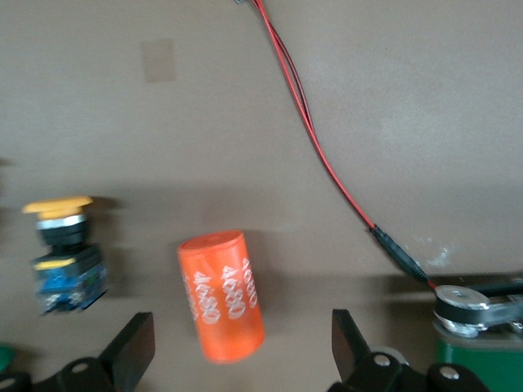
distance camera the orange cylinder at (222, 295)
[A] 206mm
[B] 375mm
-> [A] 206mm
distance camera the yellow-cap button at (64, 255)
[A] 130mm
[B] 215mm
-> [B] 215mm
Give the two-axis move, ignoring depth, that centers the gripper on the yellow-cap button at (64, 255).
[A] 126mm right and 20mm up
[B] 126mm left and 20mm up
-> [B] 126mm left and 20mm up
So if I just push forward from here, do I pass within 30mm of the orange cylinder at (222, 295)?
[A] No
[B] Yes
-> [B] Yes
